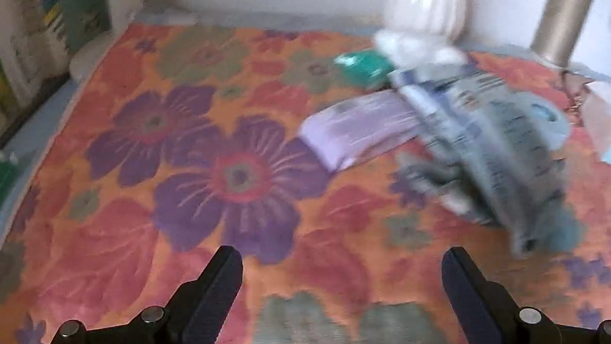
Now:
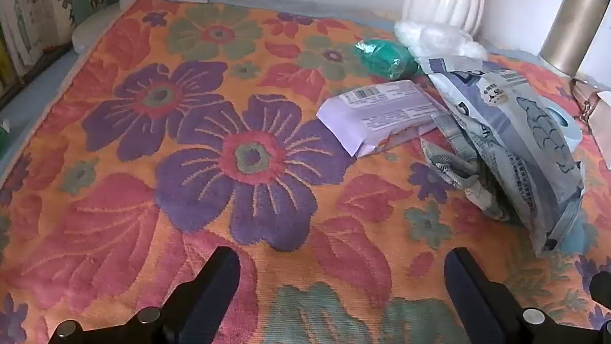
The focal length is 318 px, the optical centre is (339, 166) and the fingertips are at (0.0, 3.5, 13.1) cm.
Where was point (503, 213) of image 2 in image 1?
[483, 216]
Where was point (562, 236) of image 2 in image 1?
[544, 236]
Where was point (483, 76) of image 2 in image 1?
[456, 83]
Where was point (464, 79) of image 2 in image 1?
[437, 88]
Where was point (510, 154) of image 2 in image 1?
[485, 158]
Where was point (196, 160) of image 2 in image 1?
[190, 183]
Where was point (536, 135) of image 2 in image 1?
[510, 138]
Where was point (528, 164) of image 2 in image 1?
[501, 168]
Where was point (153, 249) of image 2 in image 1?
[154, 266]
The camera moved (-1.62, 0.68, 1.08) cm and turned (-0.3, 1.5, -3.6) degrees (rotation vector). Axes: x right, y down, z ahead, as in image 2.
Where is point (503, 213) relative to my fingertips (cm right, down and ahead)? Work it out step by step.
Same point in image 1: (483, 216)
Lens distortion: too large to triangulate
Estimated depth ≈ 16.4 cm
Right of the camera ≈ 9.5 cm
Down from the camera ≈ 2.7 cm
From the fingertips = (right, down, depth) - fingertips = (9.5, 2.7, 16.4) - (0.0, 3.5, 13.1) = (9.5, -0.8, 3.3) cm
Is that point where the fingertips would close? no
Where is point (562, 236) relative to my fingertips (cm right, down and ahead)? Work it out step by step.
Same point in image 1: (544, 236)
Lens distortion: too large to triangulate
Estimated depth ≈ 14.2 cm
Right of the camera ≈ 12.5 cm
Down from the camera ≈ 3.9 cm
From the fingertips = (right, down, depth) - fingertips = (12.5, 3.9, 14.2) - (0.0, 3.5, 13.1) = (12.5, 0.4, 1.1) cm
Is that point where the fingertips would close? no
